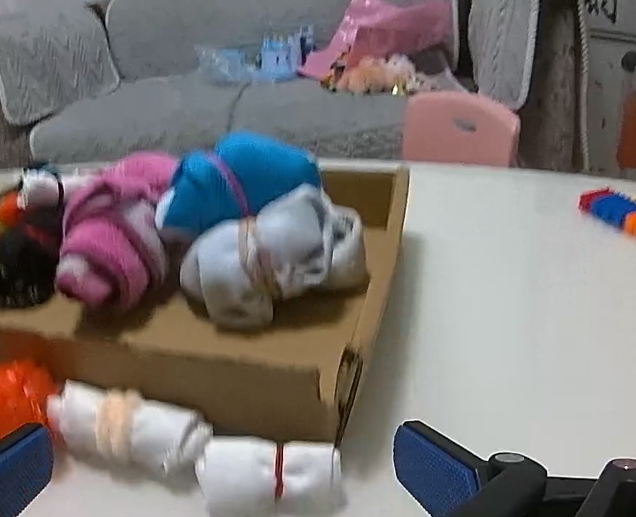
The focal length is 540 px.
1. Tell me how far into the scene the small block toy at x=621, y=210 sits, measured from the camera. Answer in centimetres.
38.9 centimetres
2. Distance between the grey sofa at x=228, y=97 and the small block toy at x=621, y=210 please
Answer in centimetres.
108.6 centimetres
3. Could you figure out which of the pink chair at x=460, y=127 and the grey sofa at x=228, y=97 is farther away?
The grey sofa
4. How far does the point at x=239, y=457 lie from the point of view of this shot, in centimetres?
17.8 centimetres
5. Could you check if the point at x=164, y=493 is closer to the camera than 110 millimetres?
No
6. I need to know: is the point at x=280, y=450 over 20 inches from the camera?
No
